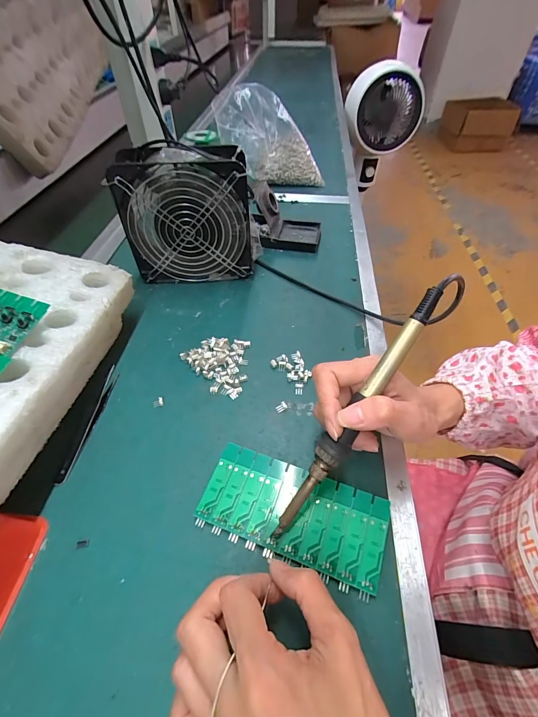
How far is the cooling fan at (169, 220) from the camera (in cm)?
41.9
